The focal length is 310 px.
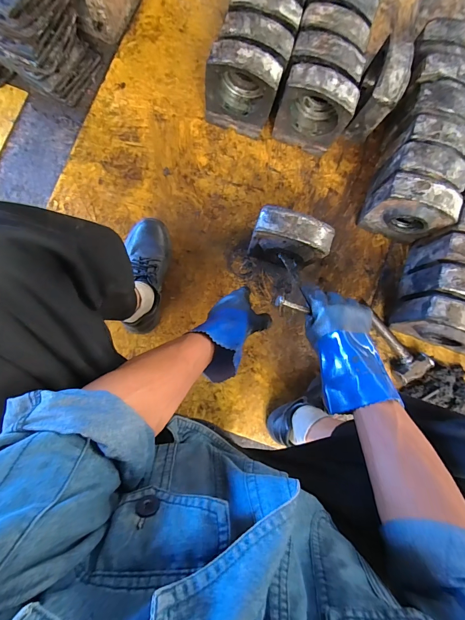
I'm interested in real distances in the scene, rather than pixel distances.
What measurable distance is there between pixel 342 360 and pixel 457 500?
0.196 m

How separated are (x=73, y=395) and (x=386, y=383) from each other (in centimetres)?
38.4

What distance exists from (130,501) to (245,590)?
0.408 feet

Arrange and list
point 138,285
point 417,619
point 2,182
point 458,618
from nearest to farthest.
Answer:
1. point 417,619
2. point 458,618
3. point 138,285
4. point 2,182

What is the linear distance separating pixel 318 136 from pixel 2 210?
2.454 feet

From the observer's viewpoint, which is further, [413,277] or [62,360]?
[413,277]

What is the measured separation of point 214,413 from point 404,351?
0.514 m

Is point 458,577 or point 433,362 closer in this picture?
point 458,577

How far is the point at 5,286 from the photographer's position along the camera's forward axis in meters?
0.273

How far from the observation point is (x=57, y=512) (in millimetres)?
195

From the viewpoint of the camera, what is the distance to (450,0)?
94.5 cm

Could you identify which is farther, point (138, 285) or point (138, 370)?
point (138, 285)

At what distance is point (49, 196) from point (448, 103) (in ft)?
3.166

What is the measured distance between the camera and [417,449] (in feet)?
1.218

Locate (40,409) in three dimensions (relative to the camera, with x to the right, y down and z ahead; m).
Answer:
(-0.158, 0.082, 0.255)

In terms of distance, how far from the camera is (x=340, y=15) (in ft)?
2.267

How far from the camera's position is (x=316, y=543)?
303mm

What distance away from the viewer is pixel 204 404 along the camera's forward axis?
77.7cm

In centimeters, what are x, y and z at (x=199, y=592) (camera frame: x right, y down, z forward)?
(-1.8, 15.8, 17.4)

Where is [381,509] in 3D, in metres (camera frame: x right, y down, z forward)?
(0.176, 0.235, 0.366)

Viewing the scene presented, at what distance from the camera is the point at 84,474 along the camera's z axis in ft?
0.768

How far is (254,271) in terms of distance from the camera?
819mm

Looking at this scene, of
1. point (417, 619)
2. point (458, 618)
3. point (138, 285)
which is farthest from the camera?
point (138, 285)
